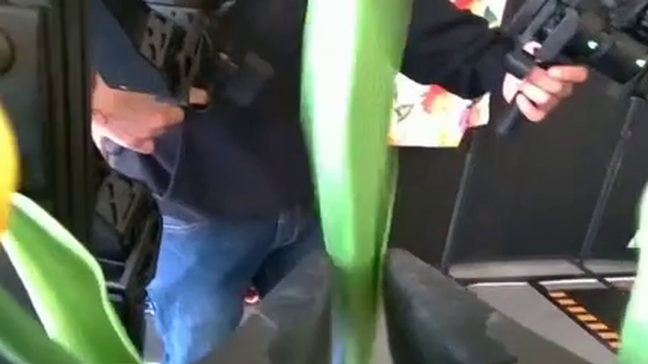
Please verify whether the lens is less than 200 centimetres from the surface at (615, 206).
no

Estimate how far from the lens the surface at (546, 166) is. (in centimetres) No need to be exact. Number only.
235

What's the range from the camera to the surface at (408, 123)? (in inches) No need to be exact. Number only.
76

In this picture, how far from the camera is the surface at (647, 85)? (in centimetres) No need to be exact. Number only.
62

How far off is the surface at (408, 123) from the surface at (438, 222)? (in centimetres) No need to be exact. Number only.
59

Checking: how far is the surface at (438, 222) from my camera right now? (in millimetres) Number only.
2291

